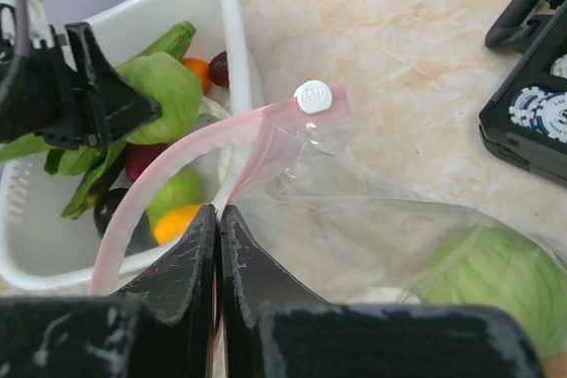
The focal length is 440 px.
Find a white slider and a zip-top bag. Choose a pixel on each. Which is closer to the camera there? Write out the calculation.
White slider: pixel (313, 96), depth: about 19.2 cm
Zip-top bag: pixel (369, 232), depth: about 37.6 cm
Comparison: 19.2 < 37.6
Closer to the camera: white slider
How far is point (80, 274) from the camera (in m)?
0.37
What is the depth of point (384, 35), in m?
0.51
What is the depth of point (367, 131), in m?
0.46
